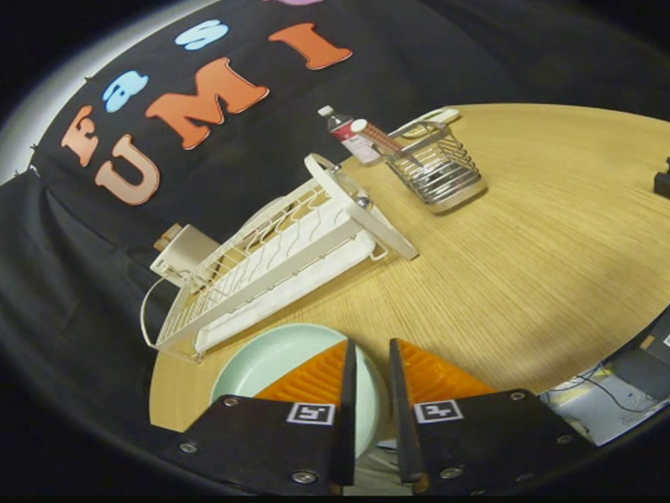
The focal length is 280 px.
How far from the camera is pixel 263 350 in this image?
0.27 m

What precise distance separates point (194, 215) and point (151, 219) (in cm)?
20.0

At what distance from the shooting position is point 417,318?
207 millimetres

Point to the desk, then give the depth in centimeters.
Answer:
(529, 254), 17.5 centimeters

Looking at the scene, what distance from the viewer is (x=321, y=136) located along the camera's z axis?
0.76 meters

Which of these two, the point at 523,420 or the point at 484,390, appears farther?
the point at 484,390

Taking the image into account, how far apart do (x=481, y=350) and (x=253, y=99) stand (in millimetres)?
855

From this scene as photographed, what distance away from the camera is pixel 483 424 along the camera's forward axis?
5.5cm

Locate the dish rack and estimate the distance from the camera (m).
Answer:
[285,263], 0.277 m

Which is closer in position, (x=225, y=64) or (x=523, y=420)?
(x=523, y=420)

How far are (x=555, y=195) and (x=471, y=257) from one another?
113 millimetres

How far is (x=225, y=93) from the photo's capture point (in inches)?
25.44

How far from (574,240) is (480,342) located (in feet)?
0.38

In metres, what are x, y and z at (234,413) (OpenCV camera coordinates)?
(-0.033, 0.057, 0.068)

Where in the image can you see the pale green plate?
(273,361)

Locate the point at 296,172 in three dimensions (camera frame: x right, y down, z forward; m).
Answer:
(-0.123, -0.283, 0.827)

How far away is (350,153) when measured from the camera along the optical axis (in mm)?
799

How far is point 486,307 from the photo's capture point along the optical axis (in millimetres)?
172

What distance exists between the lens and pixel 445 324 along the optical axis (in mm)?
185

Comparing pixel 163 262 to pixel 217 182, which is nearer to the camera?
pixel 163 262
